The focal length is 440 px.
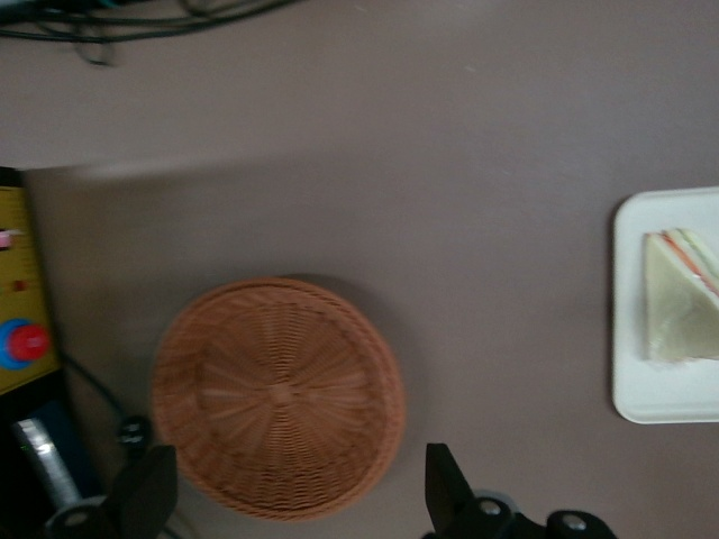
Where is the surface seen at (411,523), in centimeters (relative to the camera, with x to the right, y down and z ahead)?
(6.3, 31.7, 55.3)

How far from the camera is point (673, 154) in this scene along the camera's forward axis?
467 millimetres

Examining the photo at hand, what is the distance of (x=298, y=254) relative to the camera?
1.708 feet

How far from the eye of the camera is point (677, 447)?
50.8cm

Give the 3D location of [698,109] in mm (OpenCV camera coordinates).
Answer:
(355, -175, 459)

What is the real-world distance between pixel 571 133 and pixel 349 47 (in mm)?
262

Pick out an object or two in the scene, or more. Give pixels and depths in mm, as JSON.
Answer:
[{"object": "sandwich", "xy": [676, 301], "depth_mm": 484}, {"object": "cream tray", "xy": [663, 393], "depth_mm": 499}, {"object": "round reddish-brown basket", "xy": [279, 395], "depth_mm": 534}]

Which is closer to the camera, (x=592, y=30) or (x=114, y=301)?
(x=592, y=30)

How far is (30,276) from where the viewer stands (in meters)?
0.527

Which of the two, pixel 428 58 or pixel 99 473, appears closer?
pixel 428 58

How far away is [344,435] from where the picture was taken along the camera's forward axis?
1.749 ft

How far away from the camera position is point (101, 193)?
21.06 inches

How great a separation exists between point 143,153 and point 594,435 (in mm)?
639

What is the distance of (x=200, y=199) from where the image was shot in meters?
0.524

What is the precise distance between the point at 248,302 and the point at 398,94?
0.953ft

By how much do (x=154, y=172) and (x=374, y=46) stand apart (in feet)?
0.980

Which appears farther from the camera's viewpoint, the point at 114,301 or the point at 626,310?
the point at 114,301

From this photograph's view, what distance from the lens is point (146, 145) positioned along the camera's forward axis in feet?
1.711
